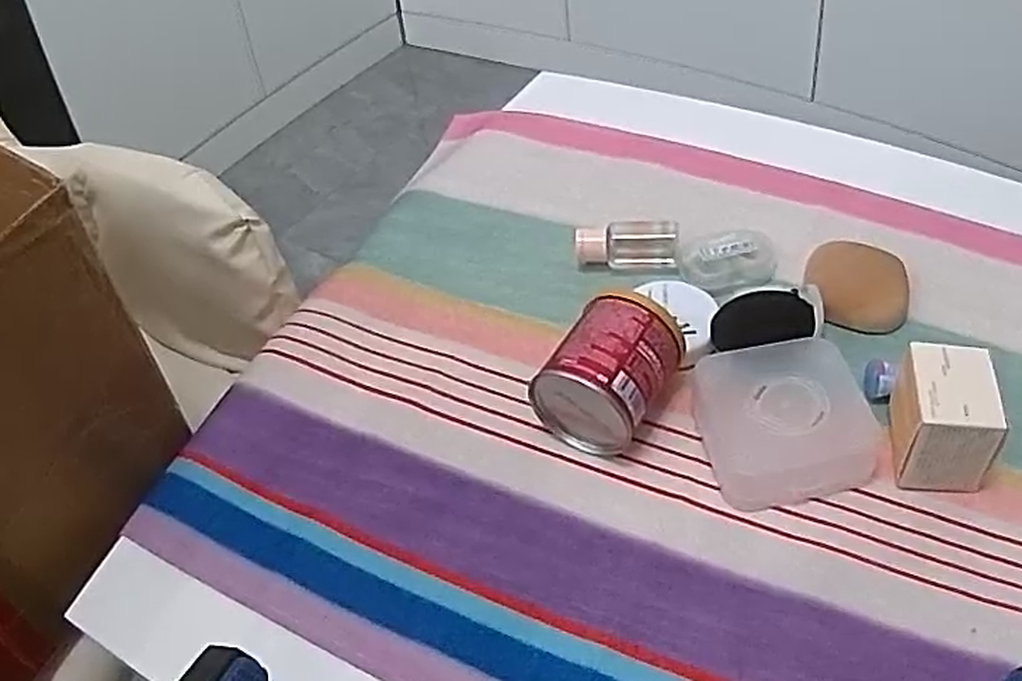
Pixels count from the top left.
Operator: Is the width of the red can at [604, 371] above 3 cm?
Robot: Yes.
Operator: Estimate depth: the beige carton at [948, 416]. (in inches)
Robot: 14.7 in.
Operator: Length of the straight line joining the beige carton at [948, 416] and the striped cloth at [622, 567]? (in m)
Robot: 0.164 m.
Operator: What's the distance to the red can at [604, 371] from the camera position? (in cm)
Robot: 39.5 cm.
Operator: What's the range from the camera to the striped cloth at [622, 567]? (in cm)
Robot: 38.9 cm.
